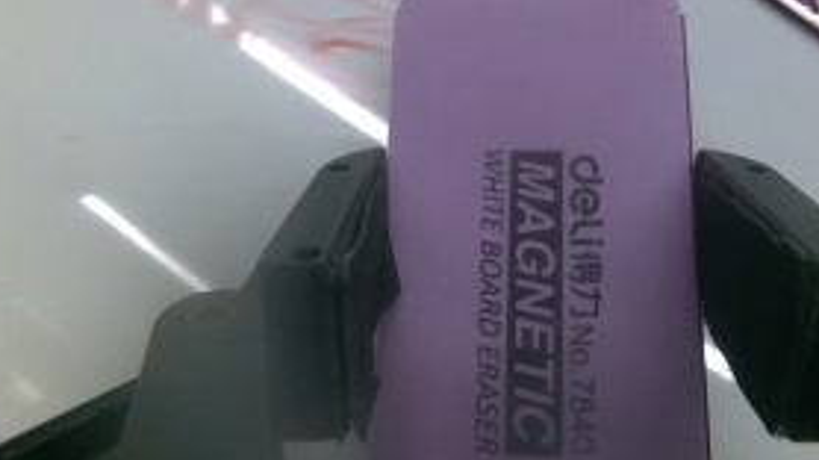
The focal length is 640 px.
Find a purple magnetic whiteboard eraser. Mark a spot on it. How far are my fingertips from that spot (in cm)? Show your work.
Where the fingertips would meet: pixel (532, 207), depth ≈ 11.2 cm
Purple magnetic whiteboard eraser: pixel (540, 402), depth ≈ 8.7 cm
Ahead = object depth − fingertip depth = 8.7 − 11.2 = -2.5 cm
Right of the fingertips ≈ -0.1 cm
Down from the fingertips ≈ 2.5 cm
Total distance = √(ahead² + right² + down²) = √((-2.5)² + (-0.1)² + 2.5²) = 3.5 cm
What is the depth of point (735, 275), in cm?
8.4
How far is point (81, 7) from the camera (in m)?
0.130
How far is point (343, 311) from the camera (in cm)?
7.2
